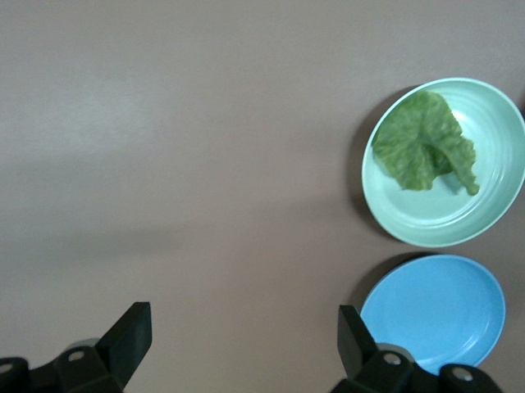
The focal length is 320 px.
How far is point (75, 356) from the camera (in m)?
0.107
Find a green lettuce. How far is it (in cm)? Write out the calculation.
Location: (420, 145)
Edges: (392, 177), (461, 133)
Apparent size = √((461 - 392)² + (177 - 133)²) = 82 px
Actual size ≈ 9.3 cm
Depth = focal length · actual size / apparent size = 320 · 9.3 / 82 = 36.3 cm
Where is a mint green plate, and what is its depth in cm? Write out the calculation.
Location: (441, 216)
Edges: (443, 79), (443, 246)
Apparent size = 246 - 79 = 167 px
Actual size ≈ 19.5 cm
Depth = focal length · actual size / apparent size = 320 · 19.5 / 167 = 37.4 cm
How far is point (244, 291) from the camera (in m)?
0.421
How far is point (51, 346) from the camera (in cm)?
42.9
